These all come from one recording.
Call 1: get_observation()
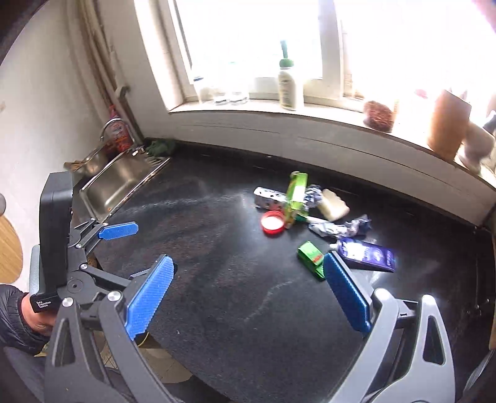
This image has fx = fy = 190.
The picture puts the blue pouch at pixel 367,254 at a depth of 30.8 cm.
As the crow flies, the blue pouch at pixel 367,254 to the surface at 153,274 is 36.0 cm.
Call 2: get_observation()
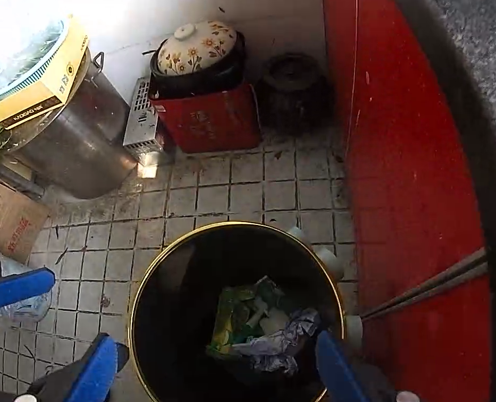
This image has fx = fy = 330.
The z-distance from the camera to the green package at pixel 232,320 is 49.3 cm.
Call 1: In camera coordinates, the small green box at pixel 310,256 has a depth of 32.4 cm.
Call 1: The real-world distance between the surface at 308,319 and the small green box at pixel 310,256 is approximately 11.6 cm.
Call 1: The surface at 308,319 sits 26.7 cm from the camera.
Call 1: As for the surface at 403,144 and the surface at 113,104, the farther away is the surface at 113,104.
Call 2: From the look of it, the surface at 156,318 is 39.0 cm from the camera.
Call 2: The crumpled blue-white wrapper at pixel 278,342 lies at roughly 44.2 cm from the camera.
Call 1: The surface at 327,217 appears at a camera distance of 37.8 cm.
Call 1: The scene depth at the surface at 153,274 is 8.8 cm.
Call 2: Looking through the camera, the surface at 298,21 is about 83.7 cm away.
